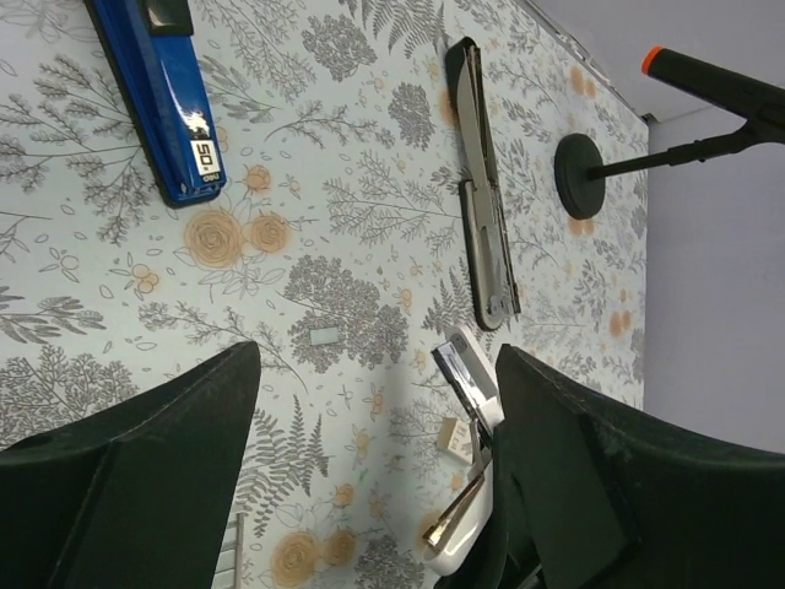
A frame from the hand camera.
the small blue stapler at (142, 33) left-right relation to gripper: left
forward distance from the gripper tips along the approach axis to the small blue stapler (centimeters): 19.0
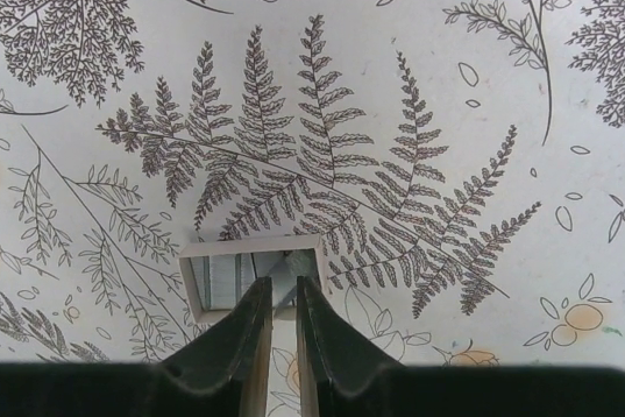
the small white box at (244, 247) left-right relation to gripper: left
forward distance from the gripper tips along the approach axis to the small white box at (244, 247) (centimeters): 2.6
